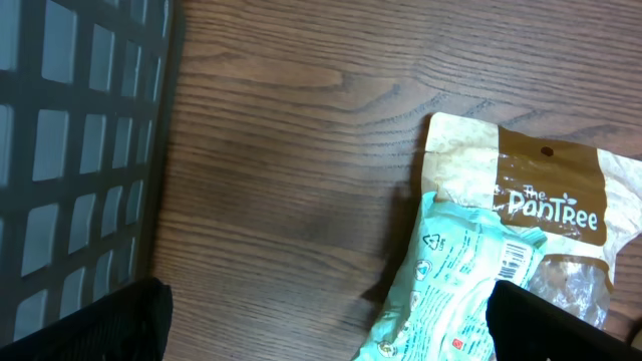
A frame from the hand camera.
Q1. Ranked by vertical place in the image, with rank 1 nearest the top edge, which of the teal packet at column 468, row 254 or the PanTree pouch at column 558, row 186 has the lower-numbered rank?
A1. The PanTree pouch

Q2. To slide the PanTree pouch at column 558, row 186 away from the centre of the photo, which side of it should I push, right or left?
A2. Left

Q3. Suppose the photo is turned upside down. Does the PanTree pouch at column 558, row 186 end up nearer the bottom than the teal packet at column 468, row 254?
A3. Yes

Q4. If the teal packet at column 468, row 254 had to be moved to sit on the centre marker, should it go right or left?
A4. Left

